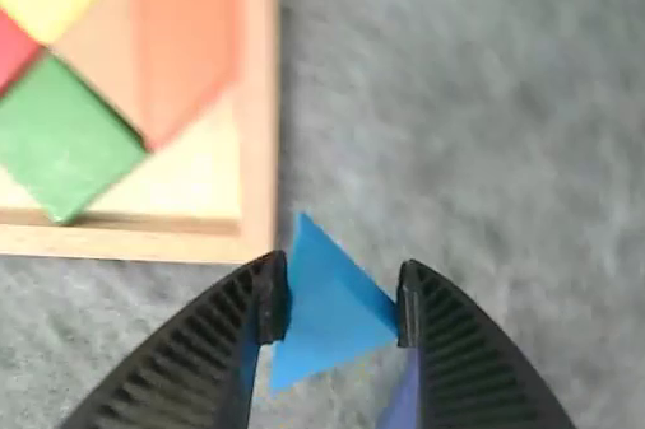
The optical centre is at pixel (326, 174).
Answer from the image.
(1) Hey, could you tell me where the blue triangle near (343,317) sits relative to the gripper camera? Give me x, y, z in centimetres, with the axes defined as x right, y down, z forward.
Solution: (0.4, 3.2, 13.1)
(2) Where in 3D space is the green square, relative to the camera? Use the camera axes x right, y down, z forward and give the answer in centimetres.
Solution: (-7.9, -1.0, 17.2)
